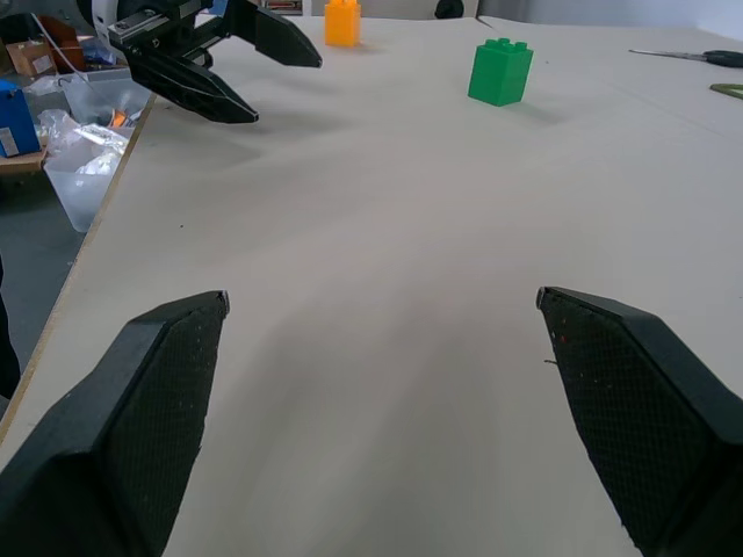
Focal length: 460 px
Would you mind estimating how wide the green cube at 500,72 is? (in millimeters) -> Approximately 44 mm.
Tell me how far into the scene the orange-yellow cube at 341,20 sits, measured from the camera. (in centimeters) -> Approximately 47.6 cm.
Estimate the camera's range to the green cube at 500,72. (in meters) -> Approximately 0.336 m.
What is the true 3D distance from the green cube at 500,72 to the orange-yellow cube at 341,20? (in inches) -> Approximately 8.7 in.
